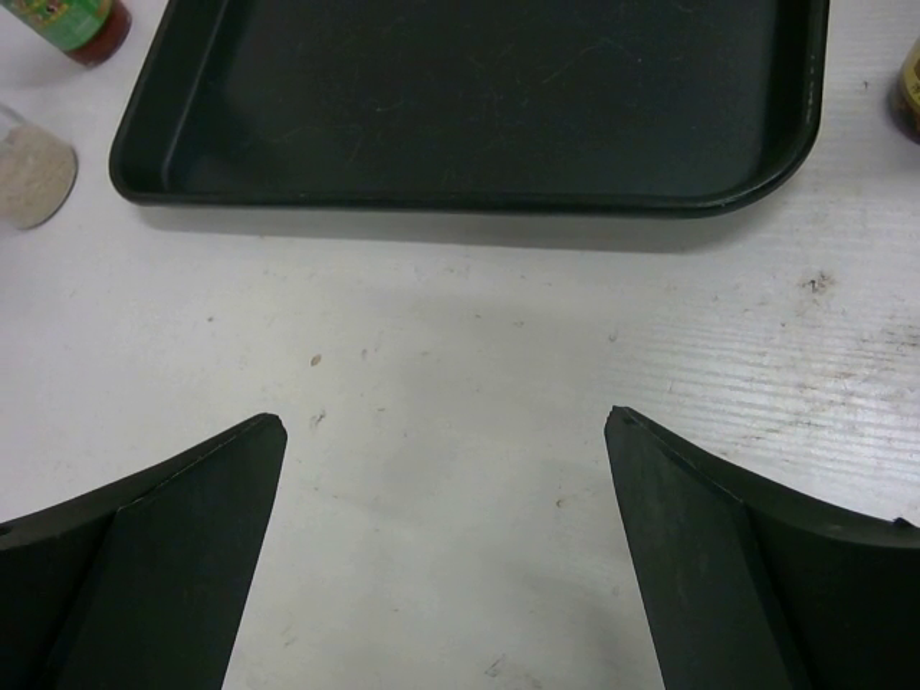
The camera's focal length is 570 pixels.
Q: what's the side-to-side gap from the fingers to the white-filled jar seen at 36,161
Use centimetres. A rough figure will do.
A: left by 25 centimetres
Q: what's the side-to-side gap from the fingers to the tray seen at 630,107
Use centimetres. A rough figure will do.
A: right by 8 centimetres
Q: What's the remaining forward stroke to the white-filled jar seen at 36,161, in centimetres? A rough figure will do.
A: approx. 23 centimetres
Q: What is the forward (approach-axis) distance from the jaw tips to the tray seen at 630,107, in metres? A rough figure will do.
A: approx. 0.15 metres
